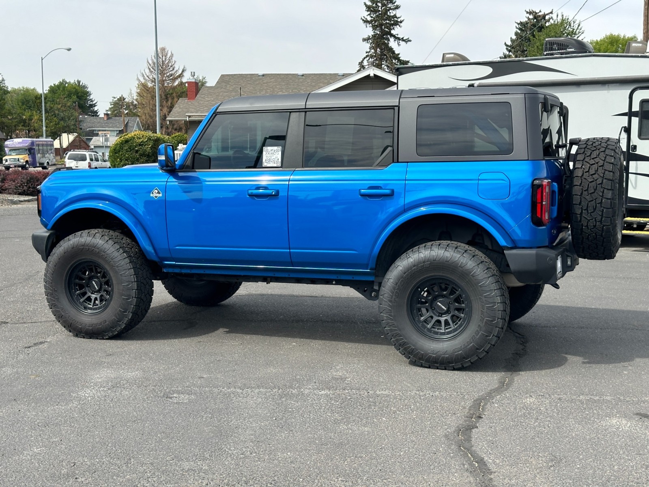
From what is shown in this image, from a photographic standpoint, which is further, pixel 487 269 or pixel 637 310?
pixel 637 310

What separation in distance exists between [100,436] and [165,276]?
2.65m

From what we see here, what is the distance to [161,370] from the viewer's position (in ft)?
17.1

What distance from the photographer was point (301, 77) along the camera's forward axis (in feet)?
135

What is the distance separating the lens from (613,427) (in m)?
4.07

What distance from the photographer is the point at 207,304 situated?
745 centimetres

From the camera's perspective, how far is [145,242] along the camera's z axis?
6.03m

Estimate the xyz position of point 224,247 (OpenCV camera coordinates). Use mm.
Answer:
(-831, 35, 5785)

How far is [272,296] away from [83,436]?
14.1 ft

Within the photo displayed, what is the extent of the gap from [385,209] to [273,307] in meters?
2.63

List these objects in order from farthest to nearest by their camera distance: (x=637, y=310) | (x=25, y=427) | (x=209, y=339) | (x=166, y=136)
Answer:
1. (x=166, y=136)
2. (x=637, y=310)
3. (x=209, y=339)
4. (x=25, y=427)

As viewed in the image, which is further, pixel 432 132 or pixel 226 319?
pixel 226 319

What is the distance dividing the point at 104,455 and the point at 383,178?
2.81 meters

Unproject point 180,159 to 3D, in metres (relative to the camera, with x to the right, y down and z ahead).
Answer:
(-1.23, -0.72, 5.96)

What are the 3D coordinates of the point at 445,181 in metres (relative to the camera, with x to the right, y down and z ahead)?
(0.90, -0.46, 5.14)

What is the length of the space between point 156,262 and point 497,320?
3.05 metres

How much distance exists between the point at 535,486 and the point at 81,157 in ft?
157

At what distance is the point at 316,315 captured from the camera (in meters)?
7.13

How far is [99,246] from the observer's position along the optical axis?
6.01 meters

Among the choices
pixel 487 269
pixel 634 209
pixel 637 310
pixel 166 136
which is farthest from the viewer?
pixel 166 136

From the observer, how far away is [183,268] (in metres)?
6.11

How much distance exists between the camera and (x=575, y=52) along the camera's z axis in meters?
12.5

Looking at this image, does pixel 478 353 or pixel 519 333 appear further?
pixel 519 333
